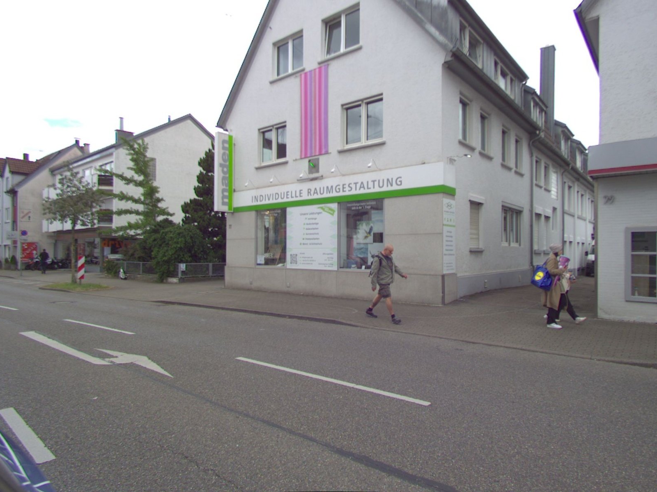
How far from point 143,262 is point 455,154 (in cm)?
2101

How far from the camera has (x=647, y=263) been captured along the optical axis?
28.1 feet

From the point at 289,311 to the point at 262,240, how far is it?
604 cm

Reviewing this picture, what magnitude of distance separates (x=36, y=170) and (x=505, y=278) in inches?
1815

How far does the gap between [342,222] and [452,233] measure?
3.71 metres

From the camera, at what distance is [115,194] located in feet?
100

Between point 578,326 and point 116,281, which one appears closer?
point 578,326

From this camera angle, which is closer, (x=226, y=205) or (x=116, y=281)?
(x=226, y=205)

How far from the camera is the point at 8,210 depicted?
40.7m

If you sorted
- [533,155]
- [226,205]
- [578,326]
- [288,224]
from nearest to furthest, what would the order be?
[578,326] < [288,224] < [226,205] < [533,155]

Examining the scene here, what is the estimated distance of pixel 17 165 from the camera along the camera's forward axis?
41.0 m

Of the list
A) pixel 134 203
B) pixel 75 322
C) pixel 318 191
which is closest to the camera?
pixel 75 322

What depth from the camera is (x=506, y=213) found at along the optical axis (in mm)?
16083

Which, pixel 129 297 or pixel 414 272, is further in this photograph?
pixel 129 297

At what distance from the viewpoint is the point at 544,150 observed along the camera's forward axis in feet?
63.8

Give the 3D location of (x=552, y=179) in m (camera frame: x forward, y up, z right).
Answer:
(20.93, 3.34, 11.53)

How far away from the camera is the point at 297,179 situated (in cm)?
1462

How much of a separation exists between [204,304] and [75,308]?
365cm

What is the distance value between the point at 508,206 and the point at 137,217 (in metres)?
26.9

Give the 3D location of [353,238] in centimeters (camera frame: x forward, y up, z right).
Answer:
(1420, 26, 88)

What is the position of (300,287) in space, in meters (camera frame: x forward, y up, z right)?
(14.30, -1.41, -0.97)

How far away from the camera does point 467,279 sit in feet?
39.5

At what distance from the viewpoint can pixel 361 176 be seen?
12729 millimetres
